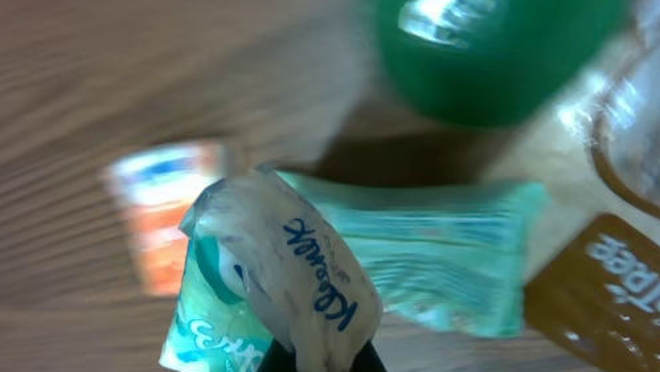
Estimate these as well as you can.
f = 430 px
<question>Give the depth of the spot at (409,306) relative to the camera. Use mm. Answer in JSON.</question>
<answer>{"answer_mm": 197}</answer>
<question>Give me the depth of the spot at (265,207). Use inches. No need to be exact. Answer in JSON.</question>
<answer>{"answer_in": 4}</answer>
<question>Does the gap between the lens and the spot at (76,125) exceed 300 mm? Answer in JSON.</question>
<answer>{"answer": false}</answer>
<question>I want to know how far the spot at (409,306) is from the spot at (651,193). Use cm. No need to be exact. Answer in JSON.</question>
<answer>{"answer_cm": 11}</answer>
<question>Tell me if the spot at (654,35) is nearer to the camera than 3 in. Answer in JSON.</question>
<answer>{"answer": false}</answer>
